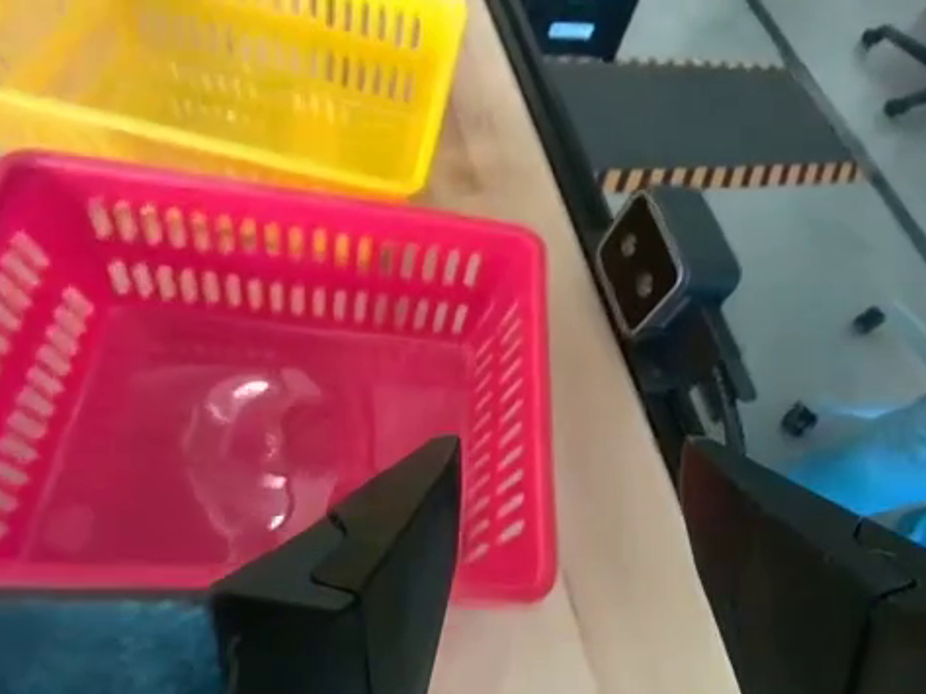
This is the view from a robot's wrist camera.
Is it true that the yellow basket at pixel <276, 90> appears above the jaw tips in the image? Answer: yes
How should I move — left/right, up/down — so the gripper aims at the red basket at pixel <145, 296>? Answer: left 13.8 cm; up 0.3 cm
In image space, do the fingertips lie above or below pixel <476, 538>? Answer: above
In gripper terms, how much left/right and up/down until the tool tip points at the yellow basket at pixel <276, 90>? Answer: left 12.2 cm; up 7.2 cm
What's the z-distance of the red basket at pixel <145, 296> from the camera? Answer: 21.0 cm
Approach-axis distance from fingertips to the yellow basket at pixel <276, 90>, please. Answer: 20.7 cm
